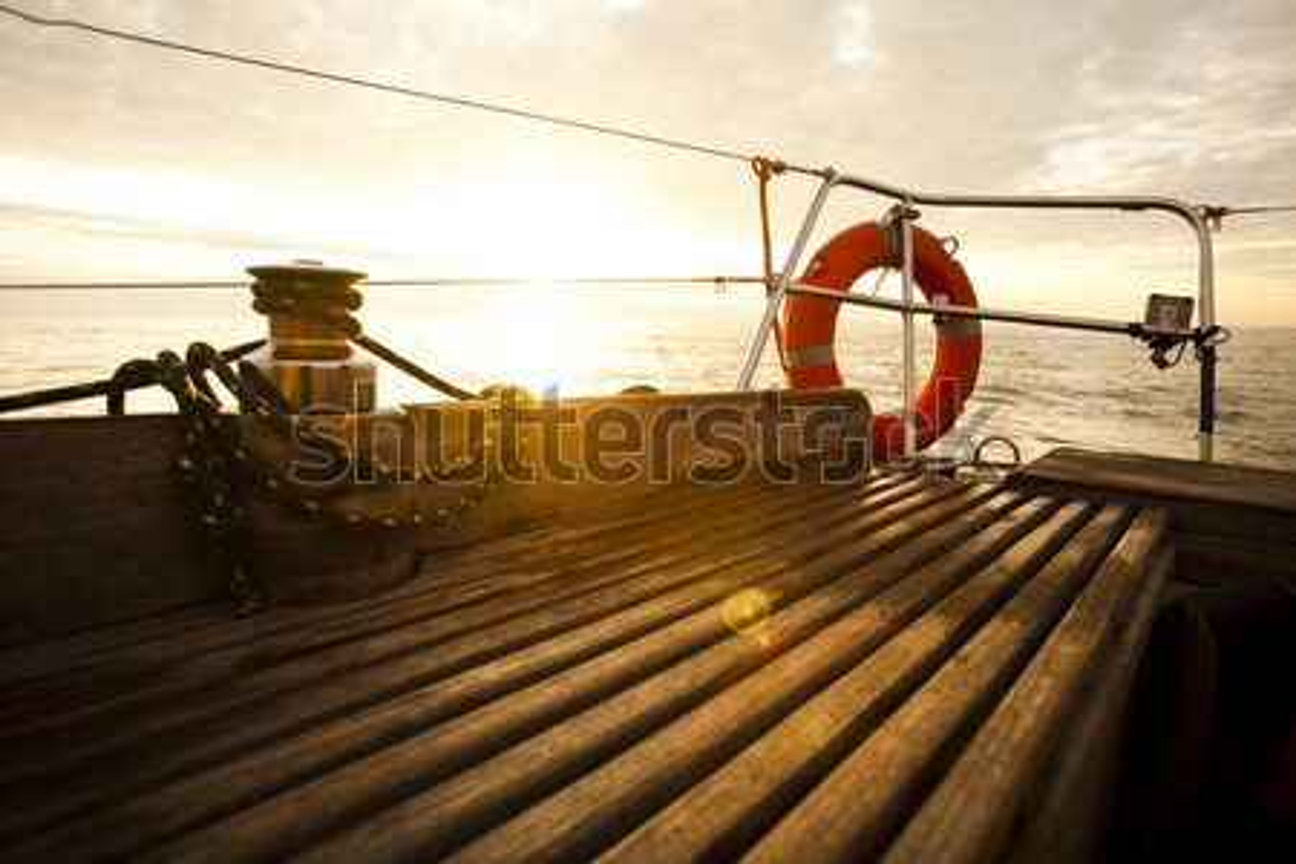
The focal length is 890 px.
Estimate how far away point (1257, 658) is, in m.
1.243
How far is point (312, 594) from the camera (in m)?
1.035
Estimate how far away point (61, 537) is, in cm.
95.0
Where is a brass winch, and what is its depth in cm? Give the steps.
Pixel: (312, 338)
Edge pixels: (286, 266), (338, 410)
Size in pixels = sqrt((338 - 286)^2 + (410 - 266)^2) = 153 px
True size: about 18.6 cm
Distance = focal length * true size / size in pixels = 890 * 18.6 / 153 = 108.2 cm
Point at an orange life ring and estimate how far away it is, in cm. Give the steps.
Pixel: (948, 329)
Edge pixels: (819, 252), (957, 416)
Size in pixels = sqrt((957 - 819)^2 + (416 - 252)^2) = 214 px
True size: about 64.8 cm
Distance = focal length * true size / size in pixels = 890 * 64.8 / 214 = 269.5 cm
